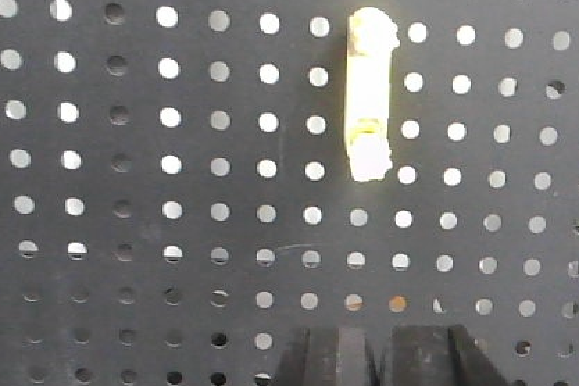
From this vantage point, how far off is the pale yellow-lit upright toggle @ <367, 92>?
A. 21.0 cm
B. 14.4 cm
A
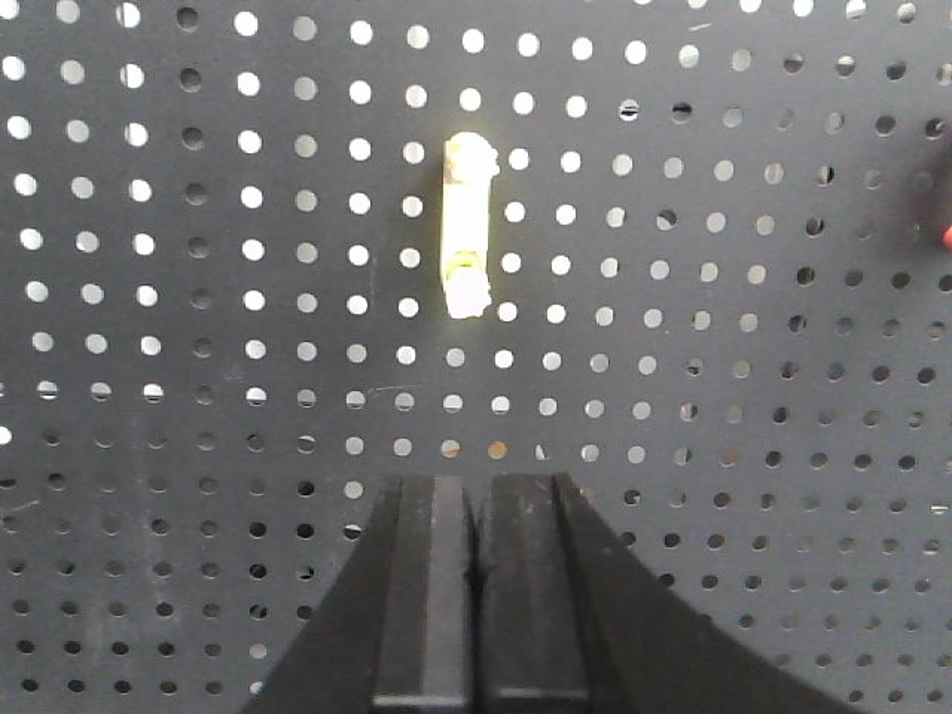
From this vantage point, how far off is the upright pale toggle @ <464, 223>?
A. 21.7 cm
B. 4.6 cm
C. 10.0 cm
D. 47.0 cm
A
